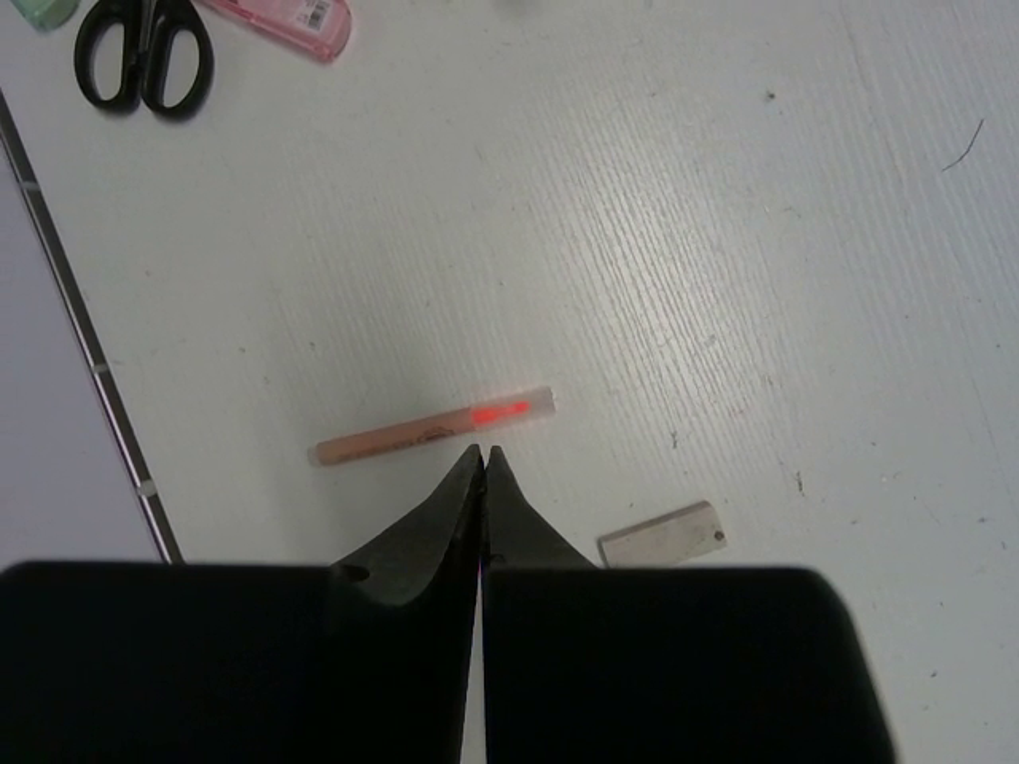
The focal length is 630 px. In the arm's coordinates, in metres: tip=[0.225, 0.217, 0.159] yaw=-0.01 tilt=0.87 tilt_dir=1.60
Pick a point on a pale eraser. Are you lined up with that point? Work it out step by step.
Pale eraser: at (685, 534)
Spot straight below the gripper: (512, 421)
Offset right in the picture: about 0.079 m
Offset up in the picture: about -0.049 m
Picture right, in the arm's axes = (cos(yaw), sin(yaw)) = (cos(-0.01), sin(-0.01)) = (1.000, -0.010)
Picture up, in the arm's axes = (-sin(yaw), cos(yaw)) = (0.010, 1.000)
Move = offset right * picture right + offset up * picture up = 0.079 * (1.000, -0.010) + (-0.049) * (0.010, 1.000) = (0.079, -0.050) m
Target = tip + move = (0.225, 0.217) + (0.079, -0.050) = (0.304, 0.167) m
Distance to move = sqrt(0.079^2 + (-0.050)^2) = 0.093 m
Lined up (within 0.02 m)? 0.093 >= 0.02, so no
